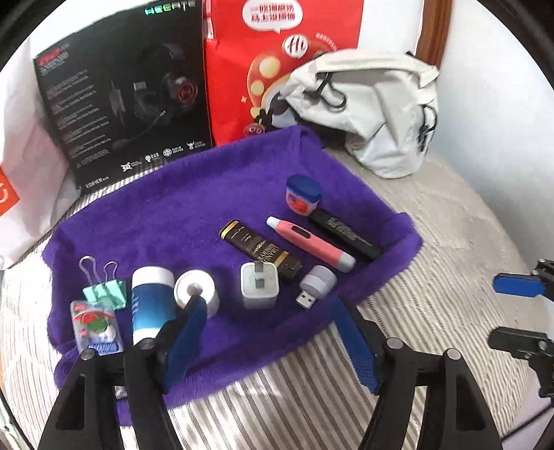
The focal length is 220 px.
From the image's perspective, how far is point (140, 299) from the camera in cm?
12.7

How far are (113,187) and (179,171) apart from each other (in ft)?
0.410

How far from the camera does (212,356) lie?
138 mm

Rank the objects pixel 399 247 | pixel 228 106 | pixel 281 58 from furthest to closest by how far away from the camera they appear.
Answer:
pixel 228 106
pixel 281 58
pixel 399 247

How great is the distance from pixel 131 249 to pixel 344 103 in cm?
26.9

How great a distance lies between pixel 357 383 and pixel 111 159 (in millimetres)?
370

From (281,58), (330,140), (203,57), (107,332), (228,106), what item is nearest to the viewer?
(107,332)

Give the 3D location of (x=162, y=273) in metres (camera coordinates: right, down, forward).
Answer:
(-0.085, 0.035, 0.146)

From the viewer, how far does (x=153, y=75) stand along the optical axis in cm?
18.2

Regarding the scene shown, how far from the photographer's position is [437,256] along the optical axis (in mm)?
215

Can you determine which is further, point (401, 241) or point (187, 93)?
point (187, 93)

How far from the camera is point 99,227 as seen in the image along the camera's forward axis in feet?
0.608

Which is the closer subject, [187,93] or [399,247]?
[399,247]

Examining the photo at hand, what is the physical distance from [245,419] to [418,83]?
0.391 meters

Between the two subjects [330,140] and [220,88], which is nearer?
[220,88]

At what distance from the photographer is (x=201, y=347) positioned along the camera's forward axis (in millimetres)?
142

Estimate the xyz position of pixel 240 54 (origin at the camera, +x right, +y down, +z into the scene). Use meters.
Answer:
(-0.040, -0.200, 0.200)

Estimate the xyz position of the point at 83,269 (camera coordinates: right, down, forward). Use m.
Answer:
(-0.200, 0.041, 0.161)

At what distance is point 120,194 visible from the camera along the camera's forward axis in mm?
196

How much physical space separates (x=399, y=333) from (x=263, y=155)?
0.814 feet

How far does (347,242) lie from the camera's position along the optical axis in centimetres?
19.9

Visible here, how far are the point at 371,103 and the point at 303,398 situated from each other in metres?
0.307

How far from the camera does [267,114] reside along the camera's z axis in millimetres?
274
